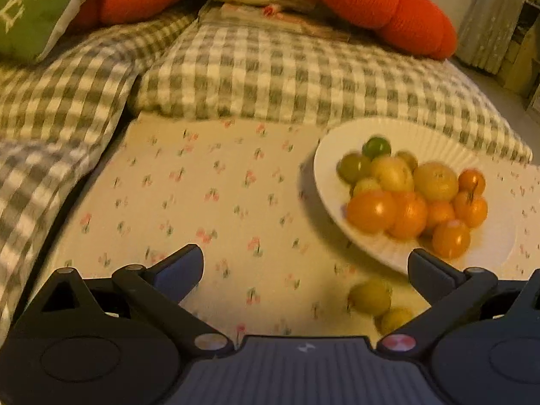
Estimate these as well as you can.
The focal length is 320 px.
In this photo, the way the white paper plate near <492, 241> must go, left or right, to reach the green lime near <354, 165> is left.
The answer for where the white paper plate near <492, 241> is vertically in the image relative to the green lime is down.
